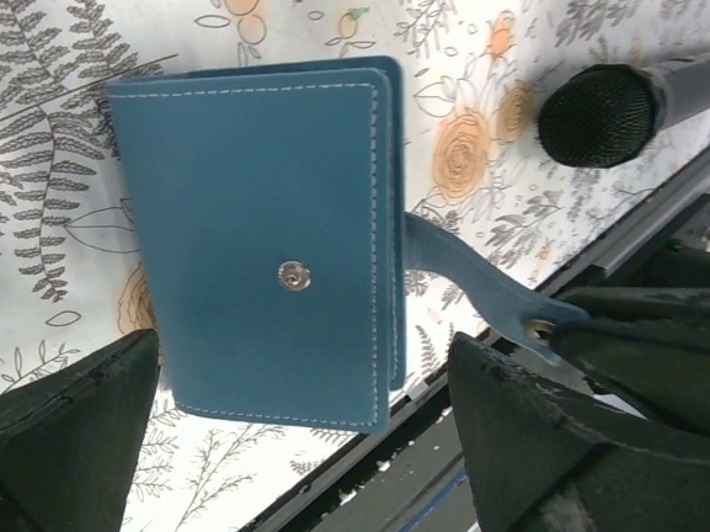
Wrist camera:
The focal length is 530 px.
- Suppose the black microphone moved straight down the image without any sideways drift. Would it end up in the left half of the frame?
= no
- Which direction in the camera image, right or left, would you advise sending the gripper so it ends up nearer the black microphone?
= right
